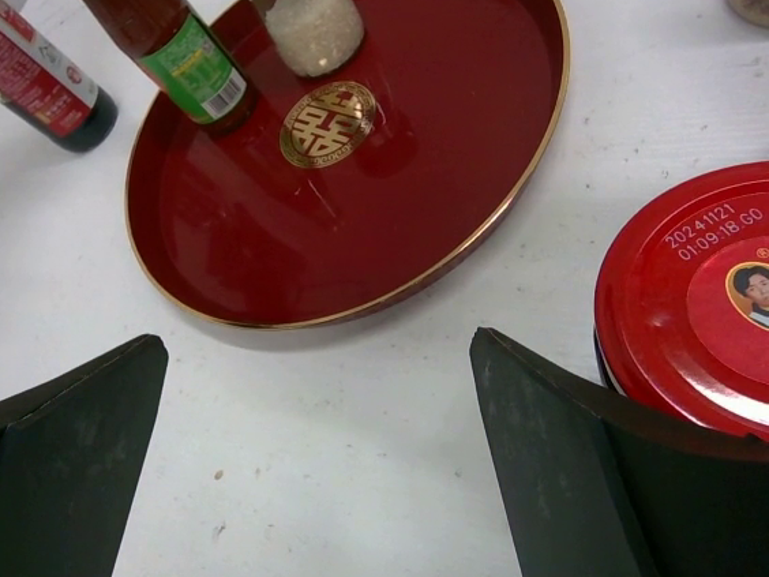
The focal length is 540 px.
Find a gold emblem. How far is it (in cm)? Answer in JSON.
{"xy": [327, 124], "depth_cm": 35.6}
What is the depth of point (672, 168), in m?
0.252
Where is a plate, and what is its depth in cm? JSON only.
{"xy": [255, 235], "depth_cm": 34.3}
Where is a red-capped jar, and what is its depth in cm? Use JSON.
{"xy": [682, 288], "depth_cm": 10.7}
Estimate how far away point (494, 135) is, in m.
0.296
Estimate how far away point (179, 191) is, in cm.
39.3
